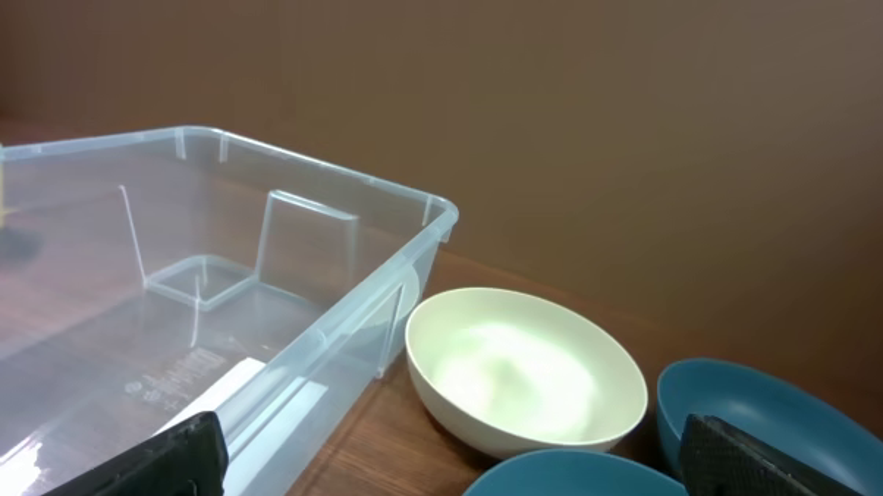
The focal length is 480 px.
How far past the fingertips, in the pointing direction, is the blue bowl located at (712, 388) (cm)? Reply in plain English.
Measured along the approach axis, the fingertips are short of the blue bowl located at (712, 388) by 28.5 centimetres.
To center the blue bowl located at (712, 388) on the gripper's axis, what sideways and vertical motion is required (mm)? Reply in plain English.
To center the blue bowl located at (712, 388) on the tool axis, the gripper moves 230 millimetres right and 220 millimetres down.
